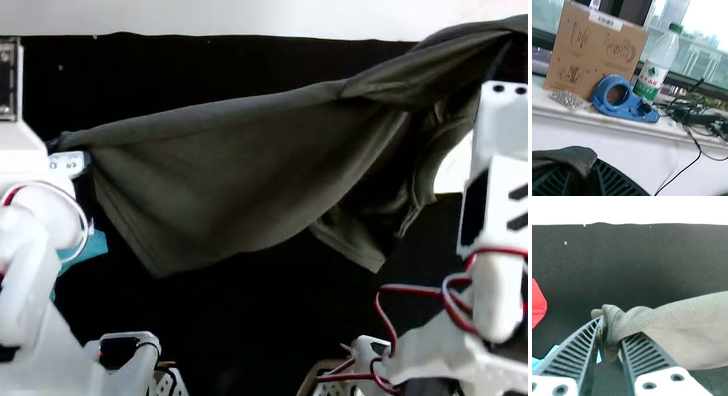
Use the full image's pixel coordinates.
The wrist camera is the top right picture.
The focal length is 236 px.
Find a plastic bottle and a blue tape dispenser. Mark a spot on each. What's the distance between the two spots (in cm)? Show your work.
Plastic bottle: pixel (655, 64), depth ~ 58.3 cm
Blue tape dispenser: pixel (622, 99), depth ~ 58.0 cm
Offset in the image plane ~ 11.8 cm
Depth offset = 58.3 - 58.0 = 0.3 cm
Straight-line distance = sqrt(offset in the image plane**2 + depth offset**2) = sqrt(11.8**2 + 0.3**2) = 11.8 cm
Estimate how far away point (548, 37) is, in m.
0.66
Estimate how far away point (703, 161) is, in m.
0.69
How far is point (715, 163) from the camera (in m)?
0.70
